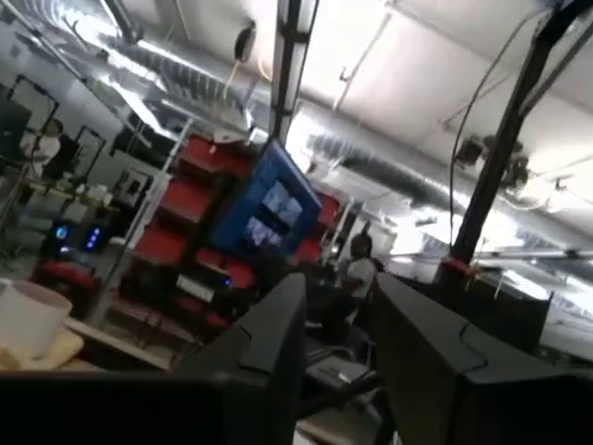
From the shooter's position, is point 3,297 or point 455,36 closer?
point 3,297

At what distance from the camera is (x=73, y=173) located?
438.2cm

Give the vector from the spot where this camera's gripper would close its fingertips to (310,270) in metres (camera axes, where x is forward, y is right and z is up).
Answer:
(0.618, 0.014, -0.066)

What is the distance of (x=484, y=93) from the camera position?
312.2cm

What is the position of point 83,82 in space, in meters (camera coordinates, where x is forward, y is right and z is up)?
(4.623, -2.455, 1.616)

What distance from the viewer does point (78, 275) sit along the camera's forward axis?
10.699 ft

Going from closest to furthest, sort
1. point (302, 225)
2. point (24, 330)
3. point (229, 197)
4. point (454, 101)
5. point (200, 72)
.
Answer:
point (24, 330) < point (229, 197) < point (302, 225) < point (454, 101) < point (200, 72)

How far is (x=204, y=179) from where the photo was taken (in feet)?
8.930

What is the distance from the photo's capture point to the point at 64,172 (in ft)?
14.223

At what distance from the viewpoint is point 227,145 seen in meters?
2.701

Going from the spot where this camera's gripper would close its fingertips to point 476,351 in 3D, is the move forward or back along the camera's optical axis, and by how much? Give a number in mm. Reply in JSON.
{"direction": "back", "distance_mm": 45}

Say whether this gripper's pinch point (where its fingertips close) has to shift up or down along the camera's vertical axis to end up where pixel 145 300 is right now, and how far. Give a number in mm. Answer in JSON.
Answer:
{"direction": "down", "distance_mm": 143}

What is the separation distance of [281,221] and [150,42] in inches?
143.50

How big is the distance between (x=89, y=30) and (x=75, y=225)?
6.989ft

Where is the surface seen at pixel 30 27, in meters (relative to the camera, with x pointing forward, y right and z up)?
(4.334, -2.876, 2.102)

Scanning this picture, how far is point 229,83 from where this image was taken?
4294 mm

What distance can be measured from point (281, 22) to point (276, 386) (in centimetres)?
248.5

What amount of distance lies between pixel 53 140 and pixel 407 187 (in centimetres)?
391.2

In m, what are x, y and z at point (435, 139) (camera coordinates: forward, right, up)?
(4.011, 1.401, 0.840)

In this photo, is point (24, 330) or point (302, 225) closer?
point (24, 330)

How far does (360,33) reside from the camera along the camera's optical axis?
10.287 ft

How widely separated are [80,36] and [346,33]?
3.032 meters

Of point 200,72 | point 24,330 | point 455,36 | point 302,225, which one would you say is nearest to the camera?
point 24,330

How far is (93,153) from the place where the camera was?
4562 mm

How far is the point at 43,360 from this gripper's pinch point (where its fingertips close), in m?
0.646

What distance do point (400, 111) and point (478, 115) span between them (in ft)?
2.396

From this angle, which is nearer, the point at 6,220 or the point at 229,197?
the point at 229,197
